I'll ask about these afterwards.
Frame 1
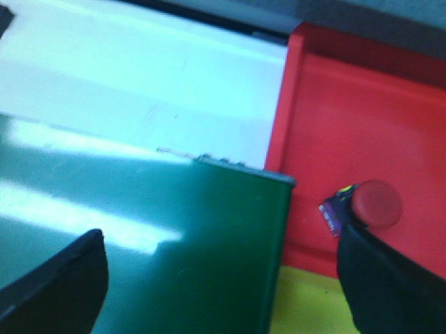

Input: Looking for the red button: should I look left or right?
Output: Right.
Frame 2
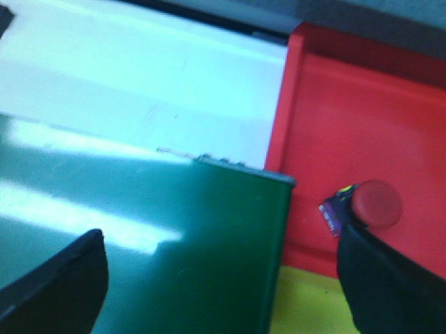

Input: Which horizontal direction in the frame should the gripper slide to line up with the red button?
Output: Right.
